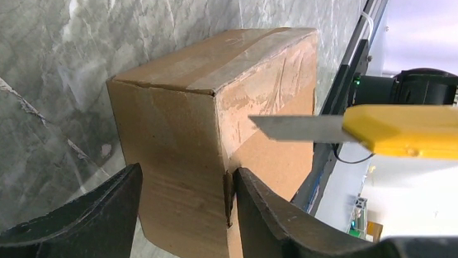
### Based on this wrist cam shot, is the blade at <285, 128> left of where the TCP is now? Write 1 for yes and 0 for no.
0

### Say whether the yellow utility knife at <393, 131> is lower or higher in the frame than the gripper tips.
In the frame, the yellow utility knife at <393, 131> appears higher than the gripper tips.

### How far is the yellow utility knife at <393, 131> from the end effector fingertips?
Approximately 8.7 cm.

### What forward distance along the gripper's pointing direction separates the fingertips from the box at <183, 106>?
Looks like 0.8 cm.

